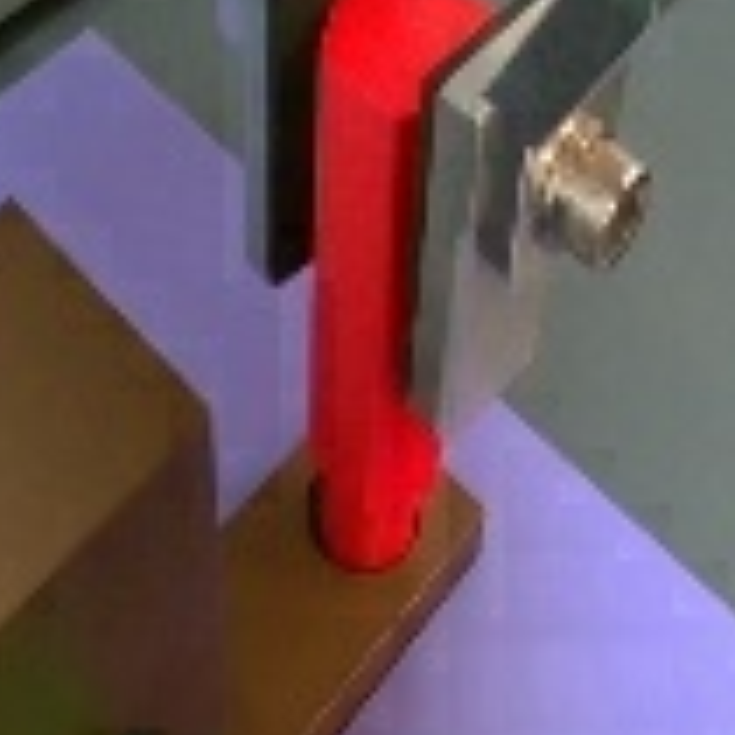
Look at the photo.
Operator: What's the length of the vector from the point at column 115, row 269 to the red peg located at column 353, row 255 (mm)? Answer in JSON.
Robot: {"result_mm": 89}
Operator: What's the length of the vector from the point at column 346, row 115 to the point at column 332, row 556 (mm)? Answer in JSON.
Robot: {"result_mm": 60}
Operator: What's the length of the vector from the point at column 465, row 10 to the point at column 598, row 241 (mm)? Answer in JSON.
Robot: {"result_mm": 34}
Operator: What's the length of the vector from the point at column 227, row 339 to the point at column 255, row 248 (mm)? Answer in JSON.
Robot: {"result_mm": 59}
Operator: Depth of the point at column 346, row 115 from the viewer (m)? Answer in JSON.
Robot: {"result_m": 0.133}
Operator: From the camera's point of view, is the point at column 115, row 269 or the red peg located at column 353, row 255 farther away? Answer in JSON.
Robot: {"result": "point at column 115, row 269"}
